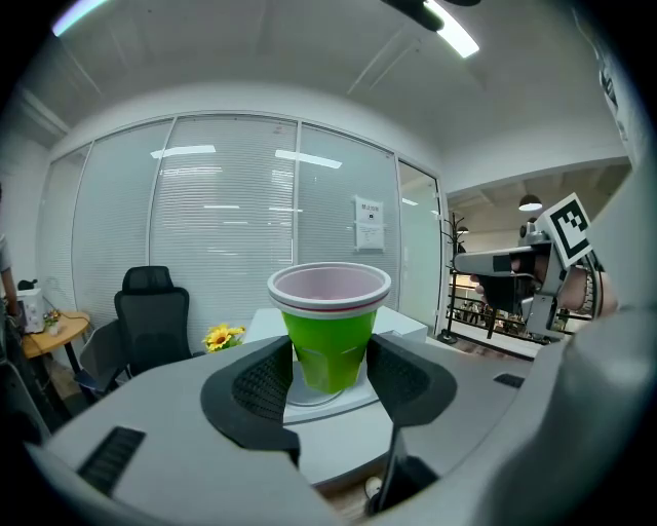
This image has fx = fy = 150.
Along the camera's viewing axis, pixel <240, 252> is 1.0 metres out.
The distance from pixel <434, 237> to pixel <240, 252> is 2.4 metres.
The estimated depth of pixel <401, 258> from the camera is 1.6 metres.
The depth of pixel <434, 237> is 2.0 metres.
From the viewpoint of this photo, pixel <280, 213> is 1.1 metres away.
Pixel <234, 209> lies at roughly 1.0 metres from the camera.
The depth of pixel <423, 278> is 1.9 metres.
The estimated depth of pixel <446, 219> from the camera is 2.0 metres.
